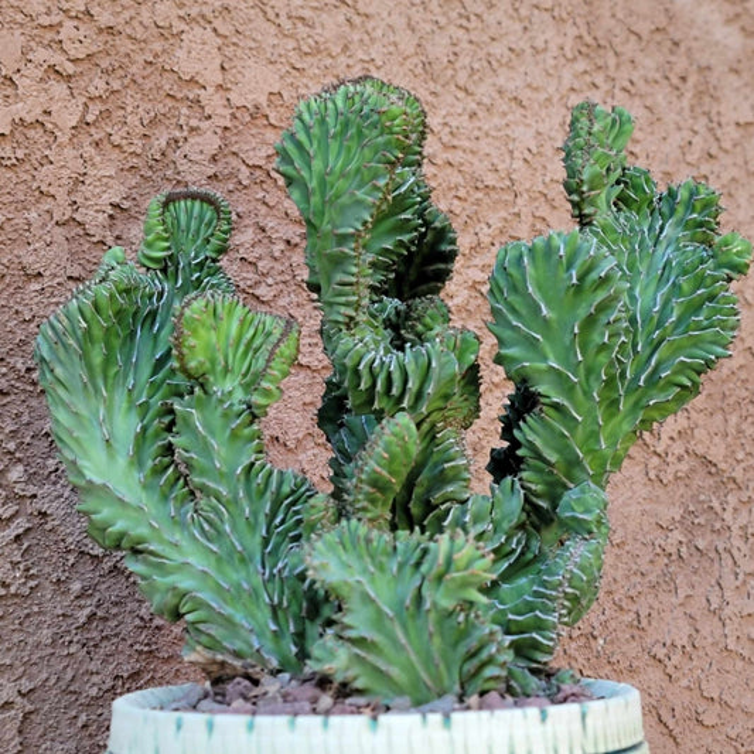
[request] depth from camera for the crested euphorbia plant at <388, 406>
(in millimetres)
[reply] ~932 mm
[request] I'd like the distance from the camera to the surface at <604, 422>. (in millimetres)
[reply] ~956 mm
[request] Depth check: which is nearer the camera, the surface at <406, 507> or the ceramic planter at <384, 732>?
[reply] The ceramic planter at <384, 732>
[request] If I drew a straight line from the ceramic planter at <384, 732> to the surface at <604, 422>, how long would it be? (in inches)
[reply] ~8.9 in
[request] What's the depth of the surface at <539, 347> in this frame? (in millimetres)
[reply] ~937 mm
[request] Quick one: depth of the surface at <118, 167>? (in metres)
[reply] ~1.196 m
